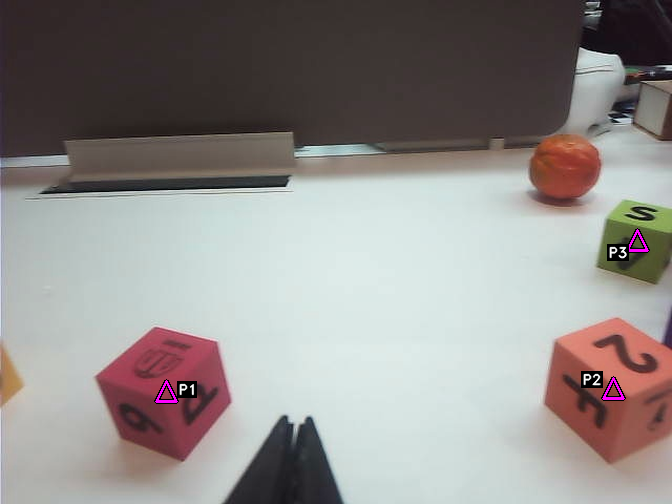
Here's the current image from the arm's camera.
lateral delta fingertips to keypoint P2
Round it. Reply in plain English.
Estimate: 0.15 meters to the right.

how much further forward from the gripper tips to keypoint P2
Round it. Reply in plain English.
Looks like 0.11 meters.

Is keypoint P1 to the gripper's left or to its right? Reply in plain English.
Easy: left.

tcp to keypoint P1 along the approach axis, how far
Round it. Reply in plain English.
I'd say 0.12 meters.

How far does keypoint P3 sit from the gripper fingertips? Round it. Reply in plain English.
It measures 0.41 meters.

